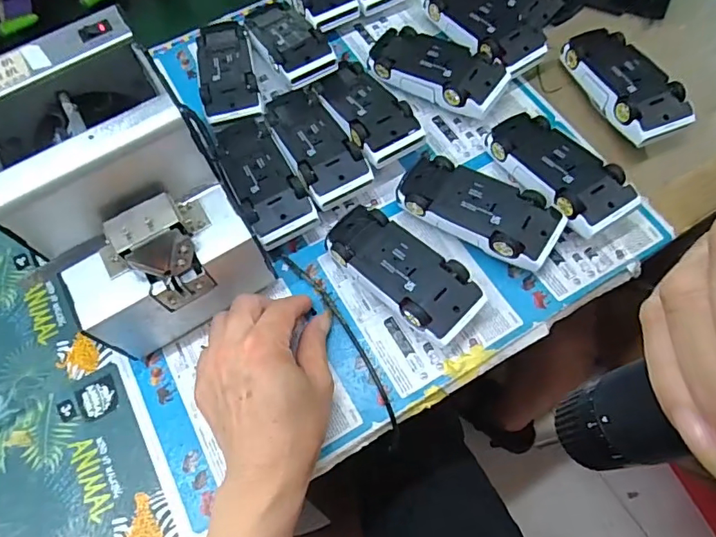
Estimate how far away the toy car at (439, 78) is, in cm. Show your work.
Endpoints: (374, 43), (499, 98)
Real span ≈ 12.6 cm
Span in the image = √((499 - 374)² + (98 - 43)²) = 137 px
Focal length ≈ 490 px
Distance from the camera = focal length · real span / span in the image = 490 · 12.6 / 137 = 45.1 cm
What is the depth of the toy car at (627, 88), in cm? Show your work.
Endpoints: (577, 35), (675, 131)
Real span ≈ 12.3 cm
Span in the image = √((675 - 577)² + (131 - 35)²) = 137 px
Distance from the camera = focal length · real span / span in the image = 490 · 12.3 / 137 = 44.0 cm
